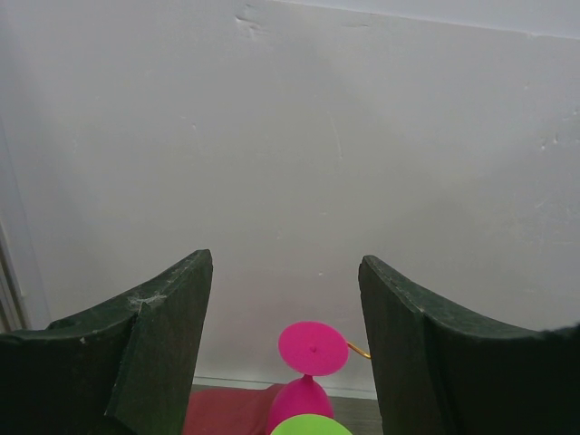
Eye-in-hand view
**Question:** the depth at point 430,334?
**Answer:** 0.08 m

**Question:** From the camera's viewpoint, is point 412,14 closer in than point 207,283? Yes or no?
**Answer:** no

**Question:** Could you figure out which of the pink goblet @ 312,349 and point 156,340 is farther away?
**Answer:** the pink goblet @ 312,349

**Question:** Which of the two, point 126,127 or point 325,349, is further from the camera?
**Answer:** point 126,127

